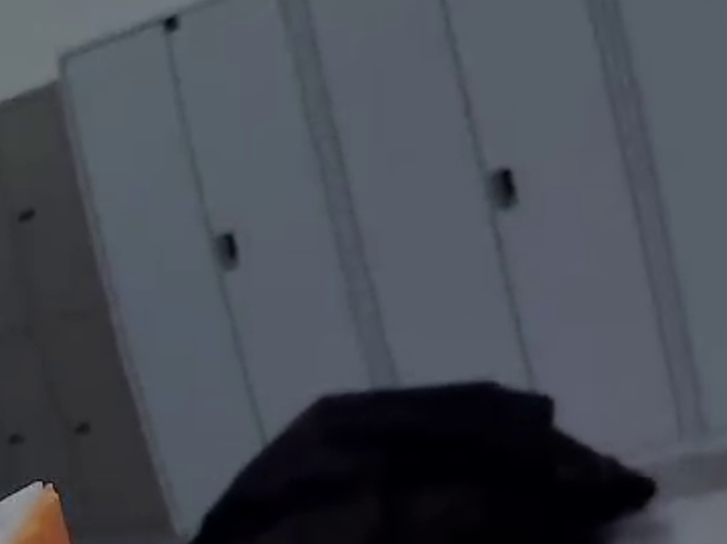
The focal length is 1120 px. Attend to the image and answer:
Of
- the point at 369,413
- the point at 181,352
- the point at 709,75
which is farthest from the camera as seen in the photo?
the point at 181,352

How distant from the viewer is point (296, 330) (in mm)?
3730

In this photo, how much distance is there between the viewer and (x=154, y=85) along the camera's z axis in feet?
12.304

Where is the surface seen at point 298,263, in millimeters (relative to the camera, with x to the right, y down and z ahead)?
(-215, -28, 3689)

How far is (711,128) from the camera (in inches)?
127.91

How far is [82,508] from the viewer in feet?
13.684

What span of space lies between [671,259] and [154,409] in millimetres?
1882

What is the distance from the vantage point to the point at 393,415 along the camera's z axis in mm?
1057

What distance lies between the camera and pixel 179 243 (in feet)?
12.476

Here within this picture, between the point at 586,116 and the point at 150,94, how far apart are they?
1.491 metres

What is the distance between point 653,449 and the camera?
11.350ft

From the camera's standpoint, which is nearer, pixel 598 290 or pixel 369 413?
pixel 369 413

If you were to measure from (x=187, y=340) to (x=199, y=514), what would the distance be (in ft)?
2.147

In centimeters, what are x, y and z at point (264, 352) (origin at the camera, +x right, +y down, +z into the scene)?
(-34.0, 27.2, 377.7)

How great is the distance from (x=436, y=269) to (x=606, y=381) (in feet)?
2.121

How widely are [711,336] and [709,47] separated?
907mm

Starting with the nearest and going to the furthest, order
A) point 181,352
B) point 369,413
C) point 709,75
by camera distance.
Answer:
point 369,413 → point 709,75 → point 181,352

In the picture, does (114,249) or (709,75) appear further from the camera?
(114,249)

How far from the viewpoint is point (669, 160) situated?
3.305 m

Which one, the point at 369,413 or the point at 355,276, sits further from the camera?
the point at 355,276

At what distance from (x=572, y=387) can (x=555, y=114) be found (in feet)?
2.854

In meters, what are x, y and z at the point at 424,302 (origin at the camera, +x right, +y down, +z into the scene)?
(0.196, 0.098, 3.594)

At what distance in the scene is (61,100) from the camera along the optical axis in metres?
3.916
